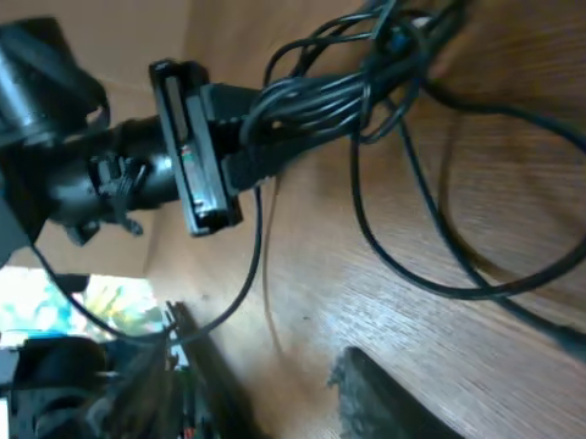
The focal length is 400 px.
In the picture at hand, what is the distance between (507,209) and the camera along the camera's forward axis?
0.15 metres

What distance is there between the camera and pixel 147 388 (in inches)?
2.88

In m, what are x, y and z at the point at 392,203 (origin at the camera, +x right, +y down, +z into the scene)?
(0.050, -0.008, 0.207)

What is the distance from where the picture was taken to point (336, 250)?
24.3 centimetres

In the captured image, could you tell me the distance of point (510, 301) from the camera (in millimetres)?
146

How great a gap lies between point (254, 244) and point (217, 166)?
0.486 feet

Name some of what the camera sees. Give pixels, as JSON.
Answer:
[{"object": "held cables", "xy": [324, 90]}]

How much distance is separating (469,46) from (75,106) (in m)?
0.21

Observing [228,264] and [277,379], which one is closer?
[277,379]

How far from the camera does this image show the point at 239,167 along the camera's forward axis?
215 mm

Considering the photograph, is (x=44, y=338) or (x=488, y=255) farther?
(x=44, y=338)

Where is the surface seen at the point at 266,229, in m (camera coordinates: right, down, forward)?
(-0.023, 0.009, 0.333)

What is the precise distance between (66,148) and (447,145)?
212mm

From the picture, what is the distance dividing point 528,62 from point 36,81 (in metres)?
0.23

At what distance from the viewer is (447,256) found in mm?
173

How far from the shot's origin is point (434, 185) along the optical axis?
7.30 inches

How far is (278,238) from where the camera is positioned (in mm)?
310

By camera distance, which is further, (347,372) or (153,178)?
(153,178)
